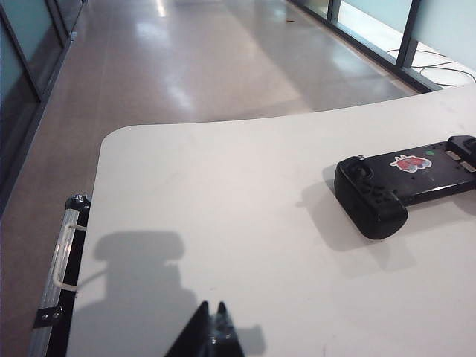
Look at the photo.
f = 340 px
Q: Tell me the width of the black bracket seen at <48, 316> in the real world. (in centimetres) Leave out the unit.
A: 4.0
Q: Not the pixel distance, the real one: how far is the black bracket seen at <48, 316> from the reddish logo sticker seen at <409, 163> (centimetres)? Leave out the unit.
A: 56.7
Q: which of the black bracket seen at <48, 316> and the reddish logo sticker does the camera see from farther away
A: black bracket
